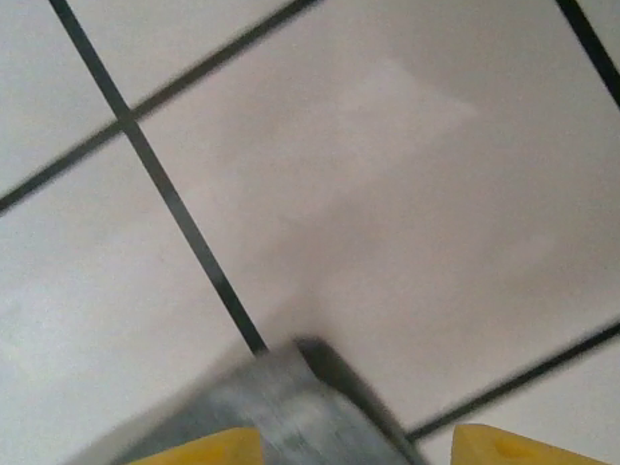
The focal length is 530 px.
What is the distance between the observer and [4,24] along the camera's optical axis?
138 millimetres

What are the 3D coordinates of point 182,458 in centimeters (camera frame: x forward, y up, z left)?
(7.8, -3.3, 1.9)

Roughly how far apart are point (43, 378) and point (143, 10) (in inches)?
3.74

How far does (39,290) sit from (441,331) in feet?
0.330

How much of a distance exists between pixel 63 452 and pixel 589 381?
0.428 ft

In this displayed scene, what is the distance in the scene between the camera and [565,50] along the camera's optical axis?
113mm

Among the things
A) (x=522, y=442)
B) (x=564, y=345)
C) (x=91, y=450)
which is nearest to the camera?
(x=522, y=442)

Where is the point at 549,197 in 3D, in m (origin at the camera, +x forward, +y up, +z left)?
(0.114, 0.008, -0.053)

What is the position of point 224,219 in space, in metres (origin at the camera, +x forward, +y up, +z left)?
(0.128, 0.003, 0.020)

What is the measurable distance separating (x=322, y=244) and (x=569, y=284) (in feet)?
0.186

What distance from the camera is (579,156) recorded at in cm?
11.3

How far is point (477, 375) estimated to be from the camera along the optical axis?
0.117 metres

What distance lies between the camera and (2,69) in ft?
0.454

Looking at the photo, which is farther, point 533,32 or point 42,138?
point 42,138

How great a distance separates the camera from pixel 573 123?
4.46 inches

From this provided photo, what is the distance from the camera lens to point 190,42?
0.129 meters

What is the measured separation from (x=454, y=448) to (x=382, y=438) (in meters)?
0.037

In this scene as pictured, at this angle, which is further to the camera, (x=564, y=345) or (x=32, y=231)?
(x=32, y=231)

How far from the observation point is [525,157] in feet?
0.378

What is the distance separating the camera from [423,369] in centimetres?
12.0

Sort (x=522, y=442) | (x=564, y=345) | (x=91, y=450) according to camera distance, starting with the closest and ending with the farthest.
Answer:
(x=522, y=442), (x=564, y=345), (x=91, y=450)

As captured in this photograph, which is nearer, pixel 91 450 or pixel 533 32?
pixel 533 32

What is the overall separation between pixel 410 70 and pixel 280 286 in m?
0.058
